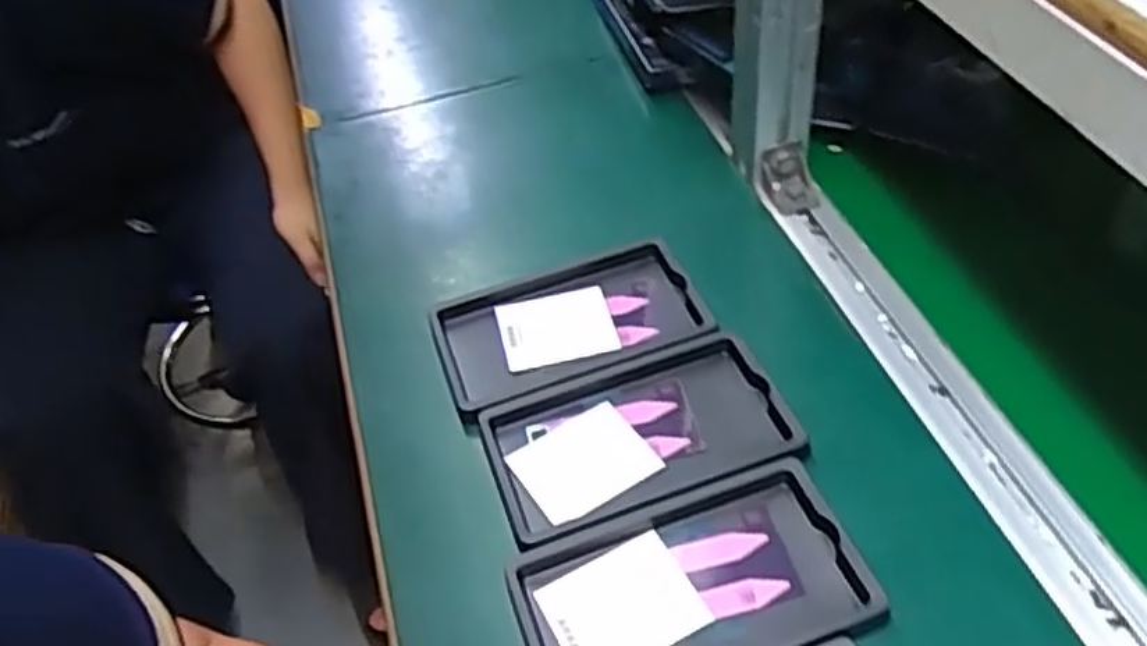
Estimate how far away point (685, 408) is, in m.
0.504
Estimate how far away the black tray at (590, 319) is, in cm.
57.9
